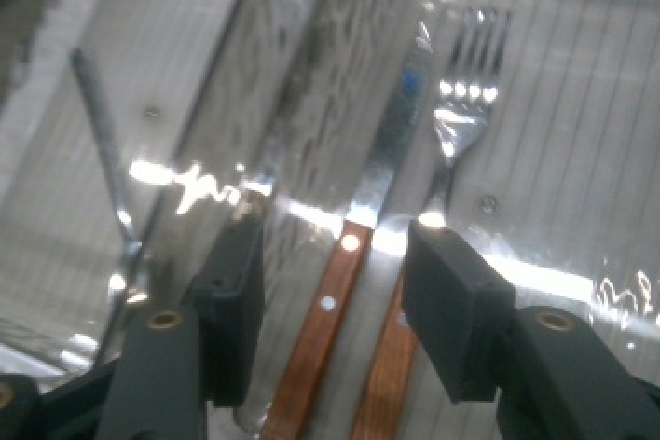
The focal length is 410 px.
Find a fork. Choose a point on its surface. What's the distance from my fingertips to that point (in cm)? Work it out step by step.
Where the fingertips would meet: pixel (329, 247), depth ~ 11.2 cm
Fork: pixel (470, 79), depth ~ 19.5 cm
Ahead = object depth - fingertip depth = 19.5 - 11.2 = 8.3 cm
Right of the fingertips ~ 7.5 cm
Down from the fingertips ~ -7.6 cm
Total distance = sqrt(ahead**2 + right**2 + down**2) = sqrt(8.3**2 + 7.5**2 + (-7.6)**2) = 13.5 cm
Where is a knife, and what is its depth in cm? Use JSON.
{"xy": [299, 385], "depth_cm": 16.7}
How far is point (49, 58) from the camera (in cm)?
24.2
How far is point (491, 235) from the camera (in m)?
0.173
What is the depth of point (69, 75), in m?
0.246
